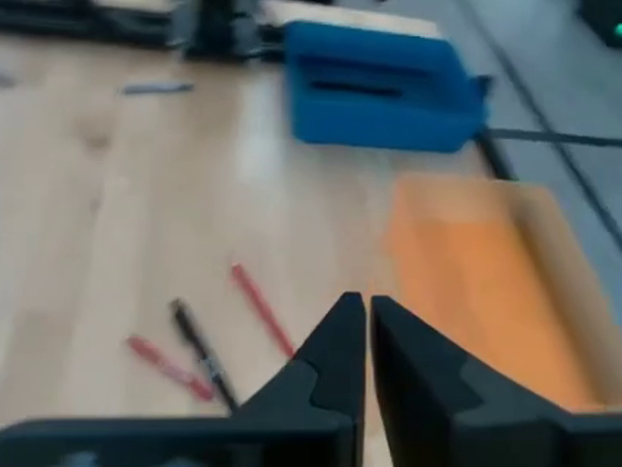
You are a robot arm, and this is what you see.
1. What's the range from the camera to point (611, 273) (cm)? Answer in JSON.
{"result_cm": 179.4}
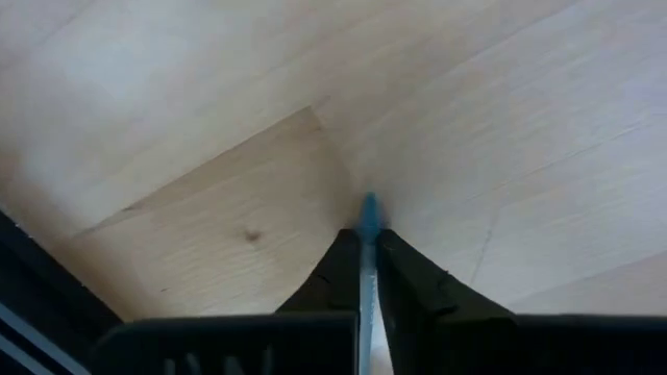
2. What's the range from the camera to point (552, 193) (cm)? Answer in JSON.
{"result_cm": 9.1}
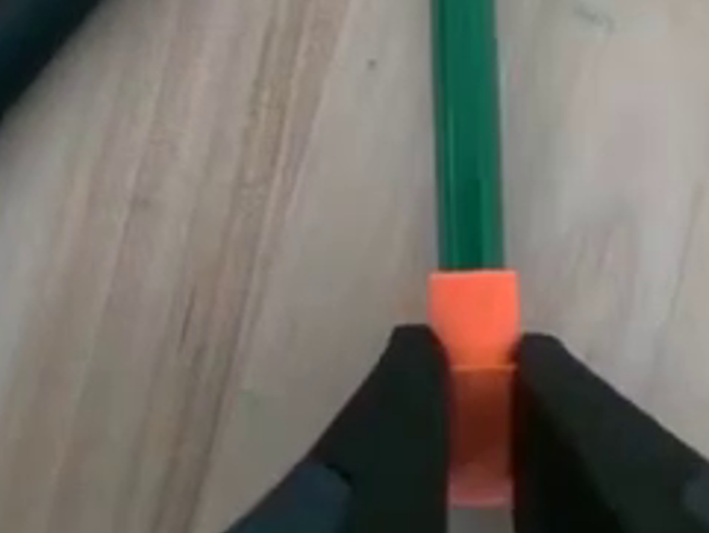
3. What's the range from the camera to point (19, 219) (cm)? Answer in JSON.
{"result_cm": 11.2}
